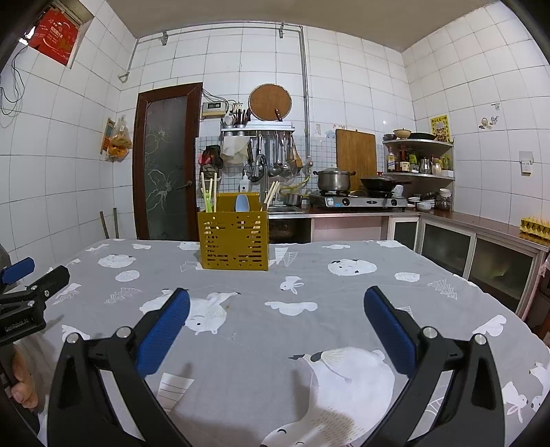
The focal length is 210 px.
Looking at this photo, would you say the spot at (221, 125) is nearer to the camera than the spot at (308, 312)? (Y/N) -> N
What's the camera depth reading for the spot at (260, 223)? Roughly is fine. -> approx. 0.4 meters
From the camera, how far is the spot at (150, 149)? Roughly is fine. -> approx. 1.6 meters
Estimate the distance between the camera and the spot at (314, 107). Roughly is fine. -> approx. 1.7 meters
Can you measure the spot at (338, 339) to the spot at (221, 125)? Roughly is fine. -> approx. 1.7 meters
Can you tell how far the spot at (338, 339) is from the camera? Roughly is fine. -> approx. 0.2 meters
At what distance from the camera does the spot at (186, 232) appear? Roughly is fine. -> approx. 1.7 meters
